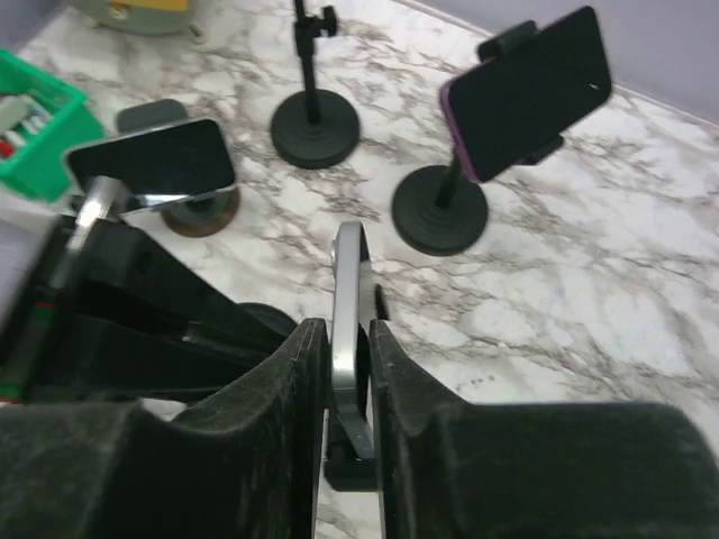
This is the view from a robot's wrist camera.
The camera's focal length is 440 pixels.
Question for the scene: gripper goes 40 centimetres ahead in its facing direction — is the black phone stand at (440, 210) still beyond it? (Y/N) N
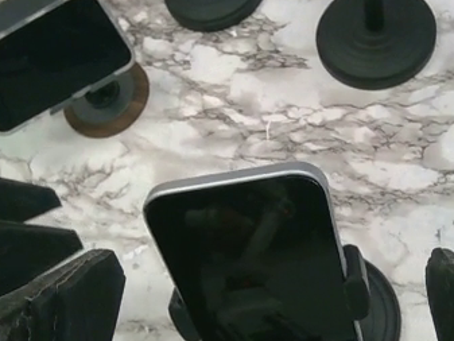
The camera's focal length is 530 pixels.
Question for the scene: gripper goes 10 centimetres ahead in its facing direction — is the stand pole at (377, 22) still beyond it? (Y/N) Y
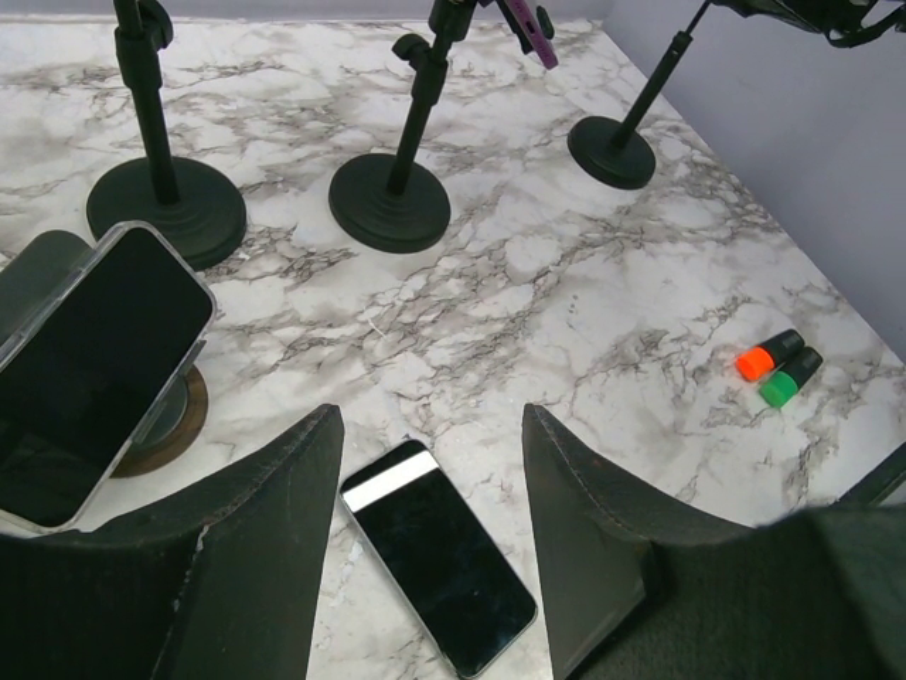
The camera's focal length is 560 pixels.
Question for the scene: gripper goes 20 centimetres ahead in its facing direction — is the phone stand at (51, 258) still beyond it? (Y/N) N
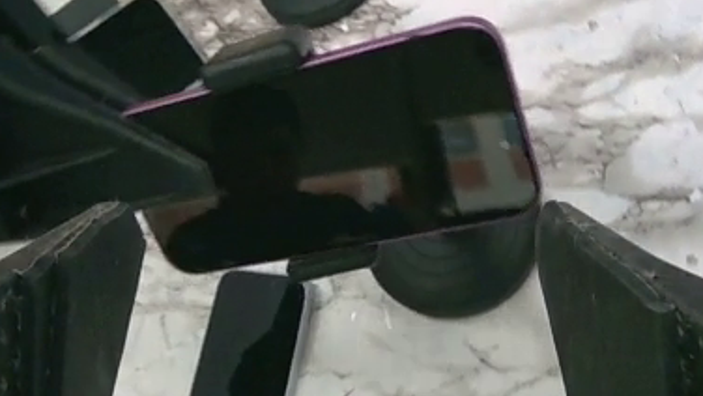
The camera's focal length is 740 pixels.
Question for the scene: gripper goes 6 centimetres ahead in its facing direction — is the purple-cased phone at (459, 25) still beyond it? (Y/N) Y
